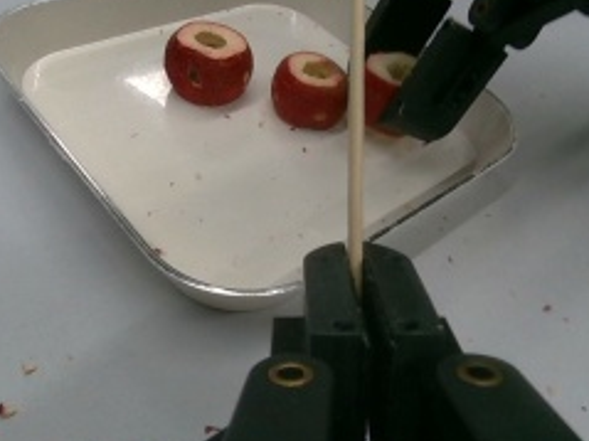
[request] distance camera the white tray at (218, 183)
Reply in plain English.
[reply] The white tray at (218, 183) lies at roughly 17.5 cm from the camera.
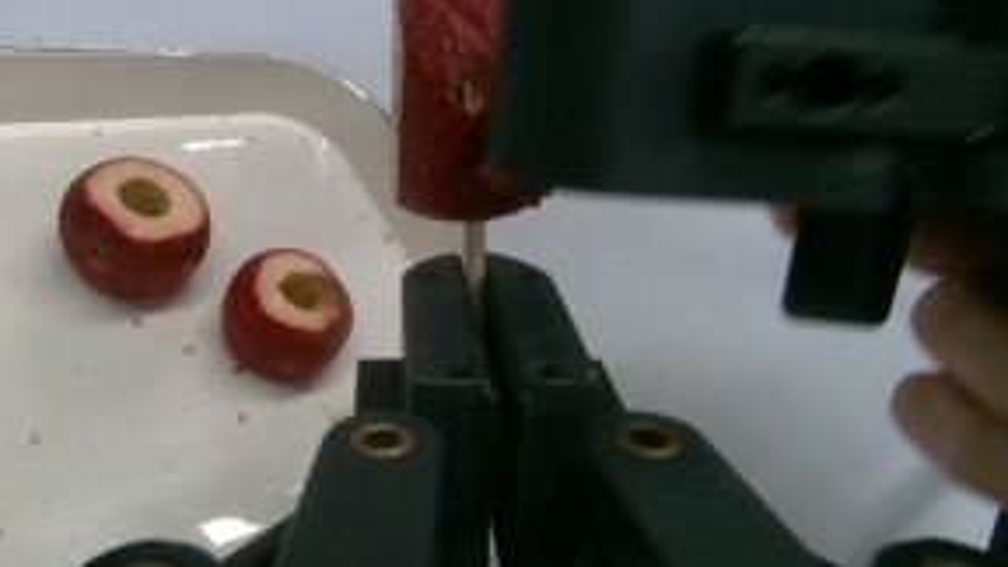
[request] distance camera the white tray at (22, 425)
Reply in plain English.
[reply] The white tray at (22, 425) lies at roughly 14.3 cm from the camera.
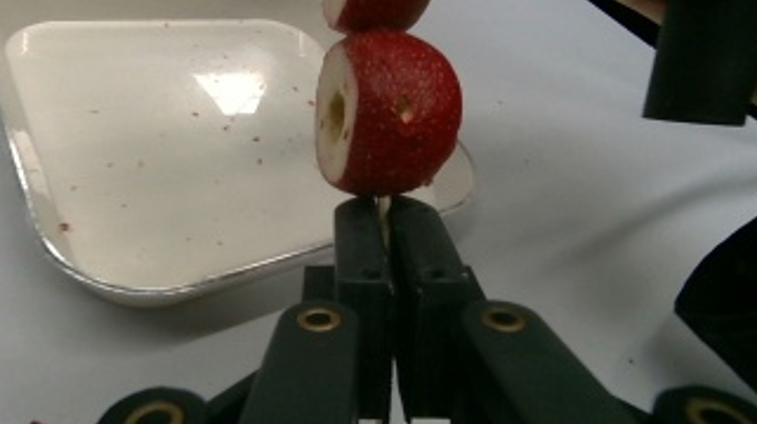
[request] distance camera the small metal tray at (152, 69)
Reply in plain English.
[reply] The small metal tray at (152, 69) lies at roughly 20.0 cm from the camera.
